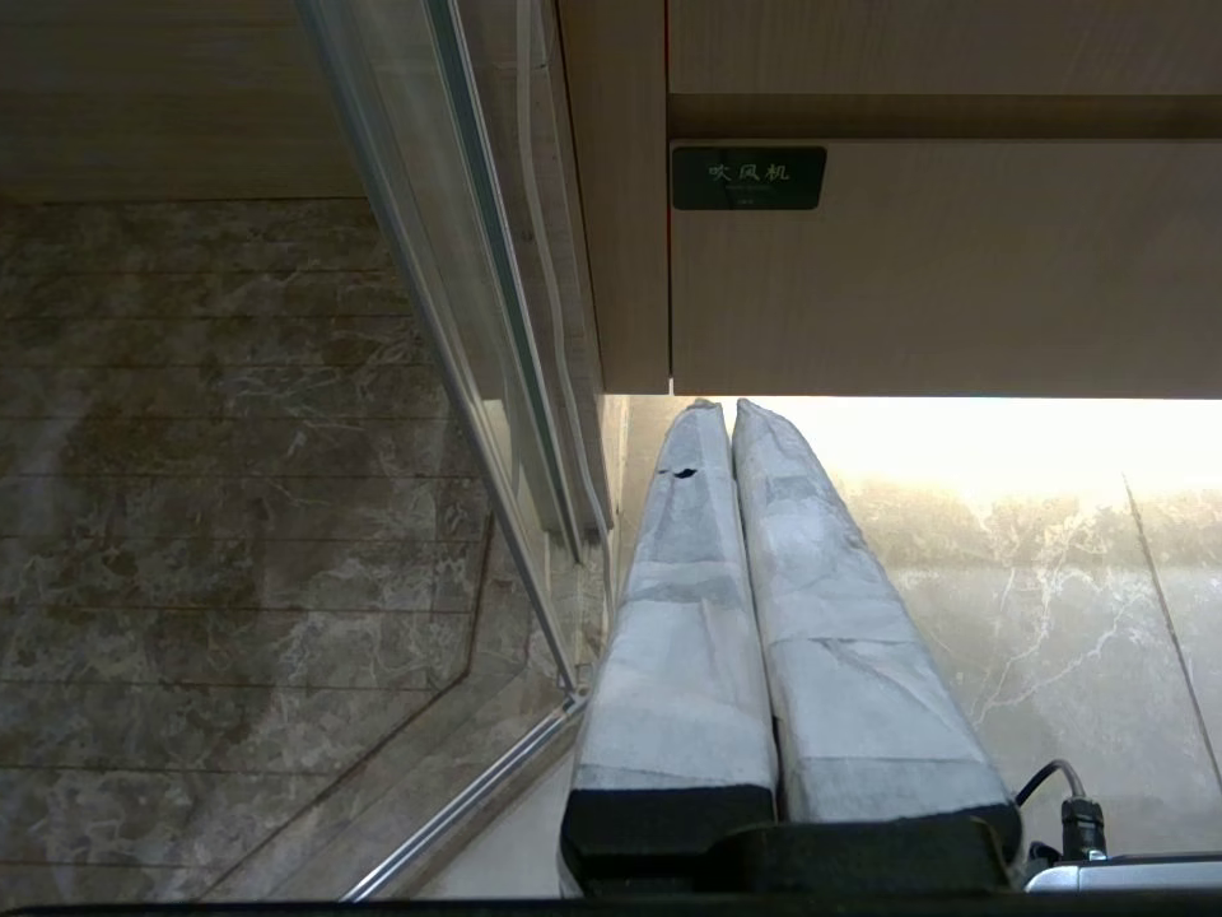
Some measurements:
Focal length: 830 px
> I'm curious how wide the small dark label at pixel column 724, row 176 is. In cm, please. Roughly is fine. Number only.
4
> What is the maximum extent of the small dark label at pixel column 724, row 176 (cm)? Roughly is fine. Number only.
9
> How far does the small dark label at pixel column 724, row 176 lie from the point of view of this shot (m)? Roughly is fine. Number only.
0.51
